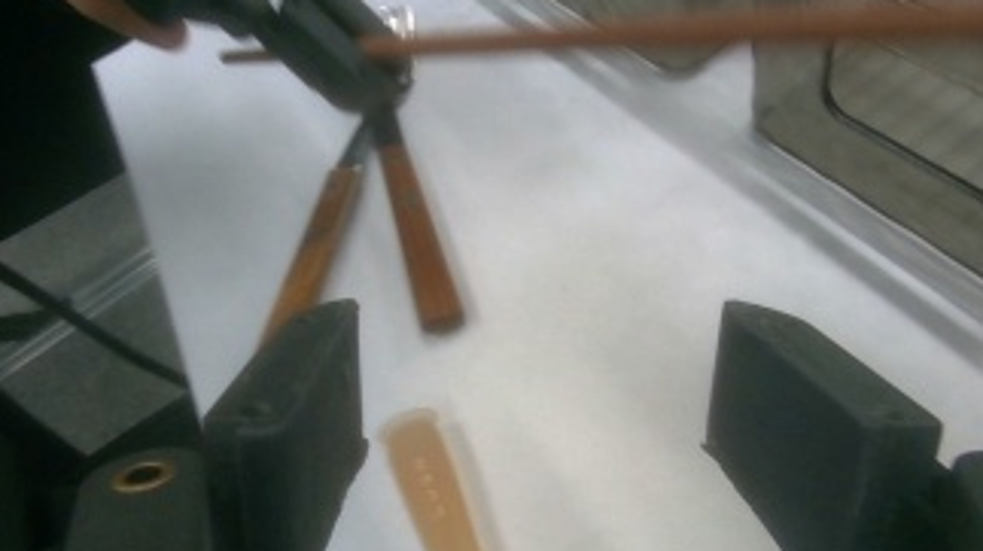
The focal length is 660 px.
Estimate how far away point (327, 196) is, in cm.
28.5
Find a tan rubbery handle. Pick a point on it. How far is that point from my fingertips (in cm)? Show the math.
Where the fingertips would meet: at (529, 340), depth ≈ 11.2 cm
Tan rubbery handle: at (418, 445), depth ≈ 20.9 cm
Ahead = object depth - fingertip depth = 20.9 - 11.2 = 9.7 cm
Right of the fingertips ≈ -2.7 cm
Down from the fingertips ≈ 3.9 cm
Distance = √(ahead² + right² + down²) = √(9.7² + (-2.7)² + 3.9²) = 10.8 cm
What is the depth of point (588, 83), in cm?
29.1
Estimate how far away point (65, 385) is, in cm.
120.0
